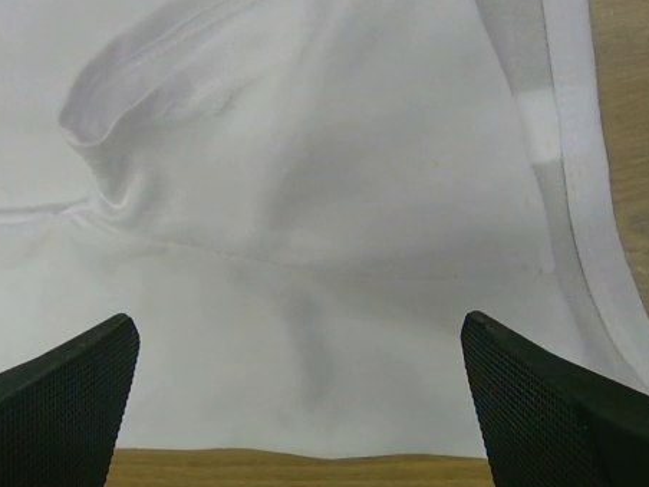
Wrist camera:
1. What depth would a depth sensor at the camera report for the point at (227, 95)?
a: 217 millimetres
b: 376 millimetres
a
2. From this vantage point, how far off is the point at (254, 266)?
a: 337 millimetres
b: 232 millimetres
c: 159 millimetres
b
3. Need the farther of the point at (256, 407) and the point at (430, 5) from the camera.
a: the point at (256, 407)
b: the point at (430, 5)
a
